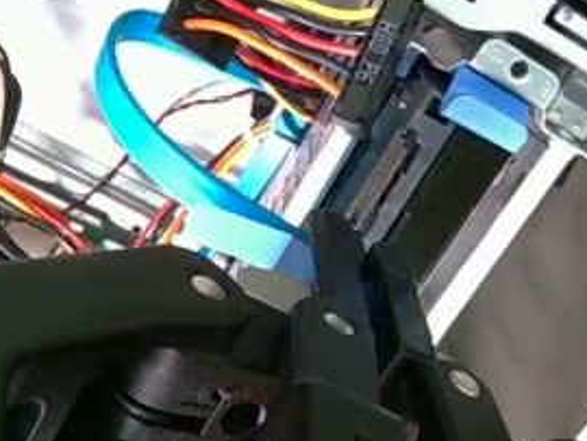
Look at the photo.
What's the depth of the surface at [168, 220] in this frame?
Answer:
27.4 centimetres
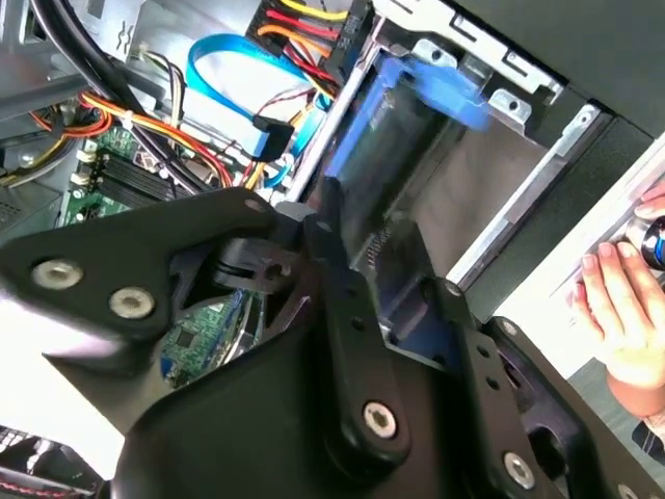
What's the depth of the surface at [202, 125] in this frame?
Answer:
31.7 centimetres
